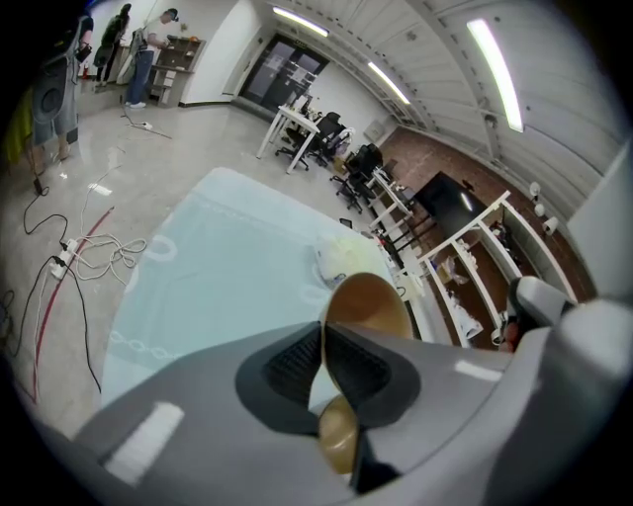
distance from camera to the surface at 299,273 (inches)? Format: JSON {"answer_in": 11.0}
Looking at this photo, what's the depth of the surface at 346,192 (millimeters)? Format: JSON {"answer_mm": 3187}
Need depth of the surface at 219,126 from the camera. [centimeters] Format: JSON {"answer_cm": 171.7}
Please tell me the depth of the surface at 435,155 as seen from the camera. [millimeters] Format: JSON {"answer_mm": 2586}
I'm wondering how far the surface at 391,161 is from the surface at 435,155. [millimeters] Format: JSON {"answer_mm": 1116}
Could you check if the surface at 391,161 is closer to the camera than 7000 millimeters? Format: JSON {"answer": true}
